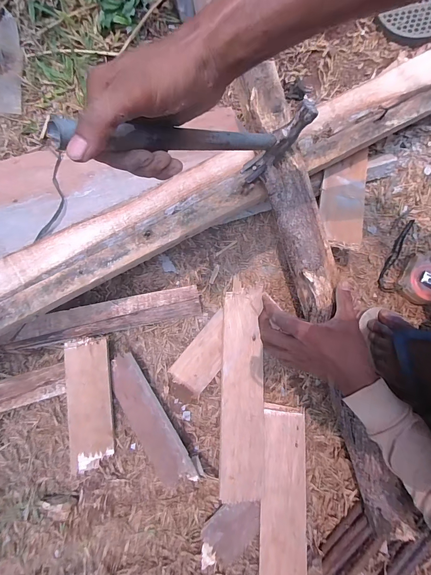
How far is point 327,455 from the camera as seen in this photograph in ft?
1.709

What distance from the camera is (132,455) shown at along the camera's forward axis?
530 millimetres

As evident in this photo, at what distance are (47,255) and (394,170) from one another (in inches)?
26.47

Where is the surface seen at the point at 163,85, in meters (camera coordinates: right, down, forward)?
(-0.034, -0.133, 0.194)

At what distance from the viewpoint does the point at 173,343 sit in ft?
1.871

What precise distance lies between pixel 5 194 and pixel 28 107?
29.6 centimetres

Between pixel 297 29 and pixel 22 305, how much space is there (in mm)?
461

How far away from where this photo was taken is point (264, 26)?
0.199m

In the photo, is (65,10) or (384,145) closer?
(384,145)

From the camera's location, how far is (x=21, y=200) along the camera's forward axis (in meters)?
0.528

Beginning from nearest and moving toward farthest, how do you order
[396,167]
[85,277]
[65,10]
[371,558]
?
[85,277] < [371,558] < [396,167] < [65,10]

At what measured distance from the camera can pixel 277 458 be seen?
504 mm

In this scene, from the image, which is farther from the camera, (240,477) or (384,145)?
(384,145)

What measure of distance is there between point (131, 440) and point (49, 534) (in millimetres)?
204

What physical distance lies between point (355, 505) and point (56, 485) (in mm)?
525

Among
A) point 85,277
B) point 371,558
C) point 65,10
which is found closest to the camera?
point 85,277

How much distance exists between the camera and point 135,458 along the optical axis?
52.9 centimetres

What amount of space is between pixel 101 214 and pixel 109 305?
0.589ft

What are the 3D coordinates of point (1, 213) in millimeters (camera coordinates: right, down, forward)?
(-371, -128, 512)

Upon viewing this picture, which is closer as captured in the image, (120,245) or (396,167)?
(120,245)

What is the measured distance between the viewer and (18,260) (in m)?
0.436

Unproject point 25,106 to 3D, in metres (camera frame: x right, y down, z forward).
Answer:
(-0.443, -0.421, 0.686)

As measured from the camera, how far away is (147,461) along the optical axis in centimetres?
52.5
